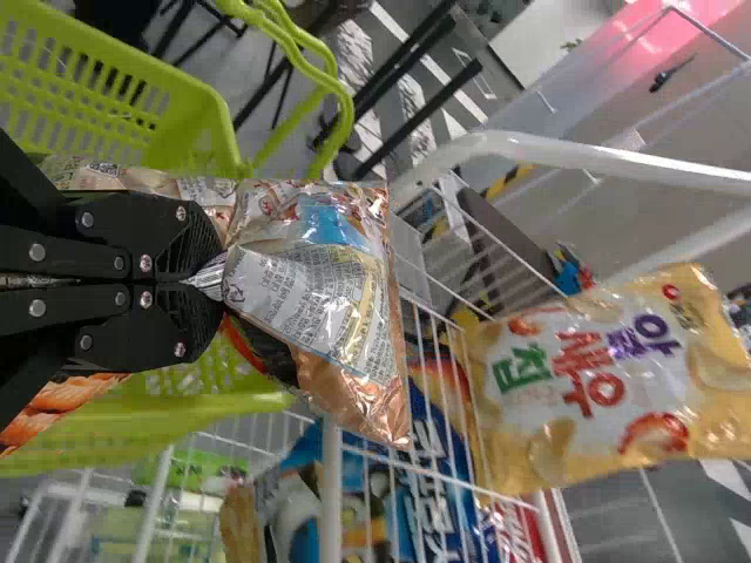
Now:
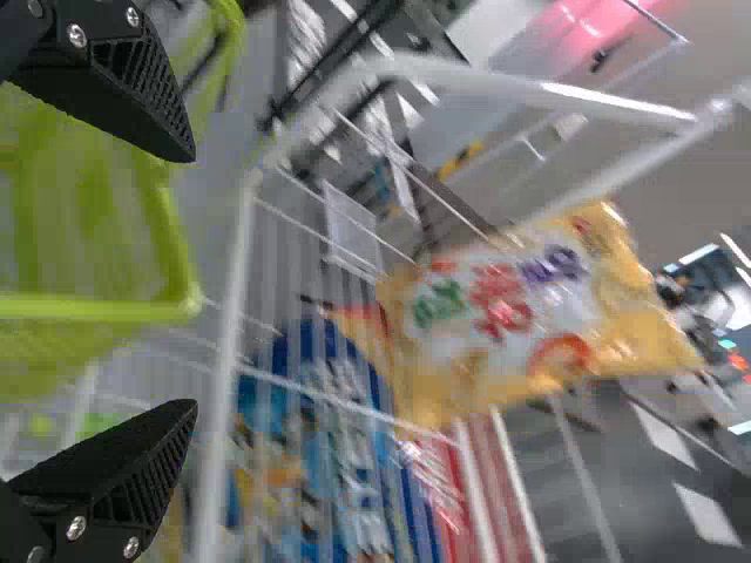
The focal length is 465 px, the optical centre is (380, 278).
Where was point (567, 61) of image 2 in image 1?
[624, 81]
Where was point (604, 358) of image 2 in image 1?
[704, 440]
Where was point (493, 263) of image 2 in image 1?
[577, 328]
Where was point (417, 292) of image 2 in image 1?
[497, 354]
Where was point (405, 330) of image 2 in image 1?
[487, 393]
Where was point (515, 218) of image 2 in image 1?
[567, 242]
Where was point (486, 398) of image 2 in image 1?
[575, 473]
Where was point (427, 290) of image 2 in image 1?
[508, 352]
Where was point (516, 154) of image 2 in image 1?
[570, 179]
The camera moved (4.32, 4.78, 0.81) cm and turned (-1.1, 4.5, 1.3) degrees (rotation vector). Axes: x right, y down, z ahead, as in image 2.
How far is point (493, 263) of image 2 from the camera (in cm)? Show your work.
Match in image 1: (577, 328)
Lens distortion: small
Corrected for the turn = (577, 328) rotated by (1.1, -4.5, -1.3) degrees = (536, 314)
Parallax in y = 314 - 263 = 51 px
Pixels from centre = 314 - 278 = 36 px
Depth = (focal length * move down - pixels from centre * move ahead) / parallax = (465 * 4.78 - 36 * 0.81) / 51 = (2222.7 - 29.16) / 51 = 2193.54 / 51 = 43.0 cm
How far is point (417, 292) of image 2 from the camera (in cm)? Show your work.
Match in image 1: (497, 354)
Lens distortion: small
Corrected for the turn = (497, 354) rotated by (1.1, -4.5, -1.3) degrees = (460, 341)
Parallax in y = 341 - 292 = 49 px
Pixels from centre = 341 - 278 = 63 px
Depth = (focal length * move down - pixels from centre * move ahead) / parallax = (465 * 4.78 - 63 * 0.81) / 49 = (2222.7 - 51.03) / 49 = 2171.67 / 49 = 44.3 cm
